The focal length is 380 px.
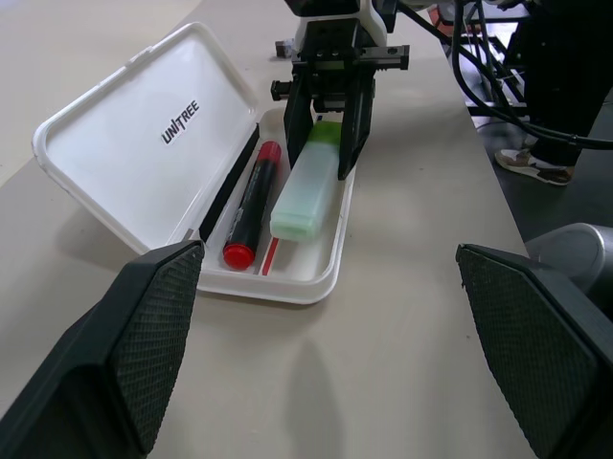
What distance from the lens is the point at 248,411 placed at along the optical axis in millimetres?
161

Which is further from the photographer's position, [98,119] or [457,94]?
[457,94]

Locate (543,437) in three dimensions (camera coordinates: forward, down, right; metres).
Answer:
(0.067, 0.037, 0.043)

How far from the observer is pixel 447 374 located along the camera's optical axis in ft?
0.546

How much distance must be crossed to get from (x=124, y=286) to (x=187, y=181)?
165 mm

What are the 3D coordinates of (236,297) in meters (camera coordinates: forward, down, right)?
(0.207, 0.037, -0.038)

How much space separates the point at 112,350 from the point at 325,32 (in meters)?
0.237

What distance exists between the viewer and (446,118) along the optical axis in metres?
0.335

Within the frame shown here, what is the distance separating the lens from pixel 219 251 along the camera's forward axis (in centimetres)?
22.2

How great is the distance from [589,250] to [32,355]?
43.9 cm

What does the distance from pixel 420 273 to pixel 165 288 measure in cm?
16.1

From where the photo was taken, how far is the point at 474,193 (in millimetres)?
258

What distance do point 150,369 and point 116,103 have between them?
17.6cm

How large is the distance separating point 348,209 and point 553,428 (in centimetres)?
18.2

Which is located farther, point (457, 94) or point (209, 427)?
point (457, 94)

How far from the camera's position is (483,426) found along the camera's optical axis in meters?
0.149

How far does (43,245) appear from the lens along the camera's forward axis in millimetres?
253

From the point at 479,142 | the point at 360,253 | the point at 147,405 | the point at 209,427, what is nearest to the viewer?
the point at 147,405

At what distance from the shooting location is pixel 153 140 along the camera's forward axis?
0.212 metres

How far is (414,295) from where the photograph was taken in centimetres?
19.8

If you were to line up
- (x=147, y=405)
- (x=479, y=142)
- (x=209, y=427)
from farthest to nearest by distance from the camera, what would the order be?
(x=479, y=142) → (x=209, y=427) → (x=147, y=405)

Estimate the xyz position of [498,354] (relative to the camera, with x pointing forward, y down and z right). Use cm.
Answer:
(8.3, 2.7, 4.2)

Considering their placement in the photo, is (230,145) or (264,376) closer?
(264,376)
